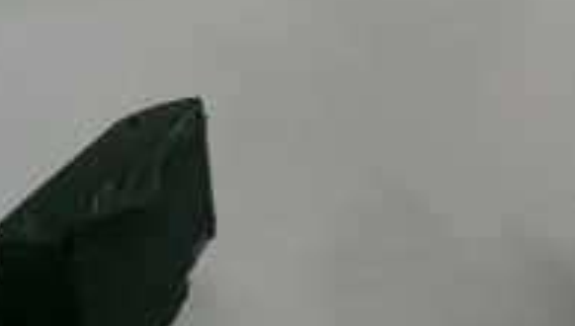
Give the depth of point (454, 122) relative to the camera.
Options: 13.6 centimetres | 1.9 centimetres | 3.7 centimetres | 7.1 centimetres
13.6 centimetres

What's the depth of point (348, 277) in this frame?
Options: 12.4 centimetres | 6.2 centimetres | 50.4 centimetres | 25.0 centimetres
12.4 centimetres

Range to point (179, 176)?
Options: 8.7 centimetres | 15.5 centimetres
8.7 centimetres

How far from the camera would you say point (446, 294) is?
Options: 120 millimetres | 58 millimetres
120 millimetres

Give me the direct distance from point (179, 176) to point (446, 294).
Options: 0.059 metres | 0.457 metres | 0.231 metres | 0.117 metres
0.059 metres

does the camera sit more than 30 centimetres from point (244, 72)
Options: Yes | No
No

